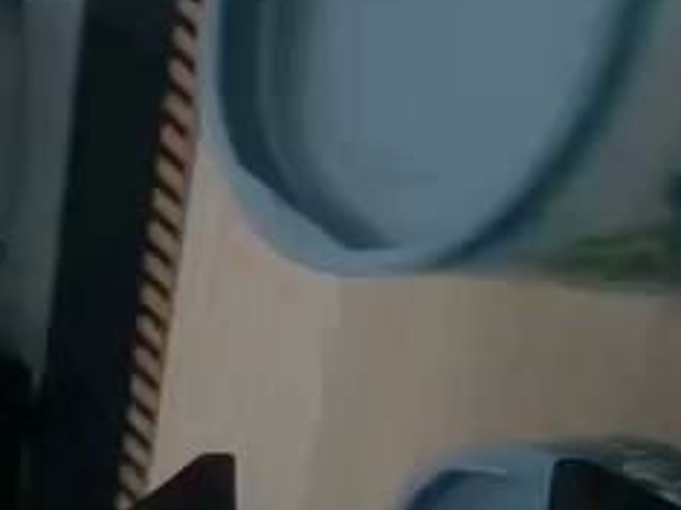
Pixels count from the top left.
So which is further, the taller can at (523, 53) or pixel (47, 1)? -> Pixel (47, 1) is the farther one.
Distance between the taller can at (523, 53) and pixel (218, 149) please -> I get 4.7 centimetres.
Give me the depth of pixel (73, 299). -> Roughly 204.0 centimetres.
